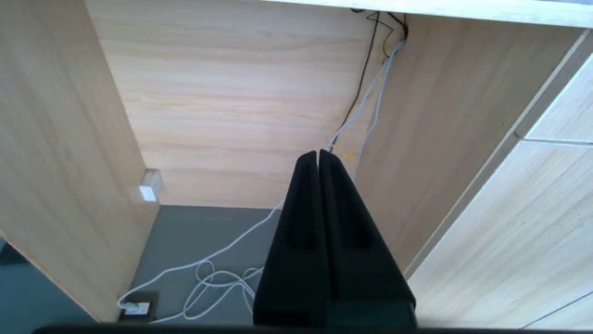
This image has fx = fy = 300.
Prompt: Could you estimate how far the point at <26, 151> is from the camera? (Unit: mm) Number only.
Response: 575

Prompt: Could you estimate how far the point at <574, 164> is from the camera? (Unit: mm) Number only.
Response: 405

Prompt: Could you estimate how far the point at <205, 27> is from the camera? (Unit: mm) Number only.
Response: 730

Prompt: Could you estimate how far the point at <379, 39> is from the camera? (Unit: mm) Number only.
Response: 730

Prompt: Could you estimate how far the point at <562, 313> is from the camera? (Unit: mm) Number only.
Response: 734

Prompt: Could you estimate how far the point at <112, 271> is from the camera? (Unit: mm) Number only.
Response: 890

